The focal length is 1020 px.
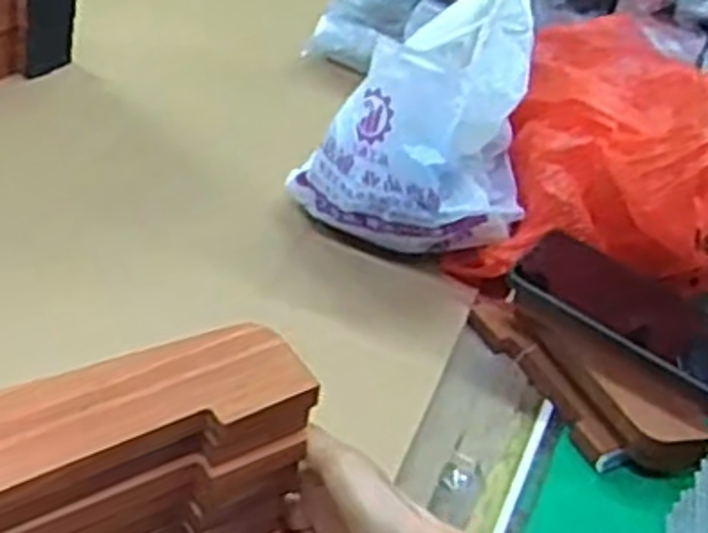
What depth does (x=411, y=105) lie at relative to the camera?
680 mm

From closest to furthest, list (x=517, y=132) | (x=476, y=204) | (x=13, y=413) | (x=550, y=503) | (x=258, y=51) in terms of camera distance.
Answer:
(x=13, y=413) → (x=550, y=503) → (x=476, y=204) → (x=517, y=132) → (x=258, y=51)

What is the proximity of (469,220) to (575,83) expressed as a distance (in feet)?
0.440

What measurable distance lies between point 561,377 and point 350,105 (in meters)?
0.237

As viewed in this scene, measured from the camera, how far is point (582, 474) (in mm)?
666

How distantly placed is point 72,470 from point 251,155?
43.7 centimetres

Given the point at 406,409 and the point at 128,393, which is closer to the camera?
the point at 128,393

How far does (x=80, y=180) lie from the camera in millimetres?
833

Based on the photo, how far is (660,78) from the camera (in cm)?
73.9

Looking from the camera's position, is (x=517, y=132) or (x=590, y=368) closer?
(x=590, y=368)

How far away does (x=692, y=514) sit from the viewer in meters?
0.598

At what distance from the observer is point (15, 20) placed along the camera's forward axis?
0.876m

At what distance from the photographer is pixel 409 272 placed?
75.9 centimetres

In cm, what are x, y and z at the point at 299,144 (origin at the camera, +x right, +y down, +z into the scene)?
(-4.3, -9.7, 82.6)

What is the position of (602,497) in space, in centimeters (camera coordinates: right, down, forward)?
(15.9, 14.8, 65.3)

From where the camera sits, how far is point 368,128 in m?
0.698

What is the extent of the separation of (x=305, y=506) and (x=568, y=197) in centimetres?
32.9

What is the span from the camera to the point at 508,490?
25.38 inches

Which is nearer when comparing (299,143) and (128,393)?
(128,393)

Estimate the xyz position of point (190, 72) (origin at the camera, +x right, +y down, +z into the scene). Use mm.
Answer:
(-149, -176, 937)

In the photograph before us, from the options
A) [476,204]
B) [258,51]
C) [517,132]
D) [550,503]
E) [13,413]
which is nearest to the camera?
[13,413]

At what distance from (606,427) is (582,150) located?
203 mm

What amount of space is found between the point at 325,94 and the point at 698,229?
1.165 feet
